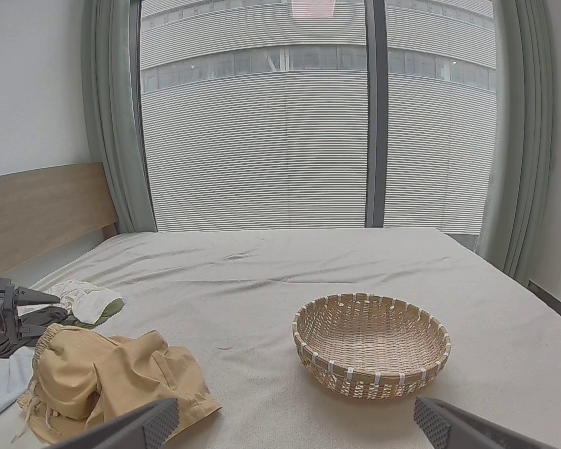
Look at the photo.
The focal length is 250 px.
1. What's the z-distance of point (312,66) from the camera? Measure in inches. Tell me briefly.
The range from the camera to point (312,66) is 52.9 in.
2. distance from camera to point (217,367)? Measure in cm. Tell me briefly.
Point (217,367) has a depth from the camera of 42.7 cm.
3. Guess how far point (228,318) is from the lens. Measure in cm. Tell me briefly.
The camera is separated from point (228,318) by 58.7 cm.
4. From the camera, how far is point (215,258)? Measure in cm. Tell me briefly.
The camera is separated from point (215,258) by 99.3 cm.
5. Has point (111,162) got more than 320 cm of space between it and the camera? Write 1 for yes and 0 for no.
0
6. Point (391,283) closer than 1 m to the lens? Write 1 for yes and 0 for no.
1
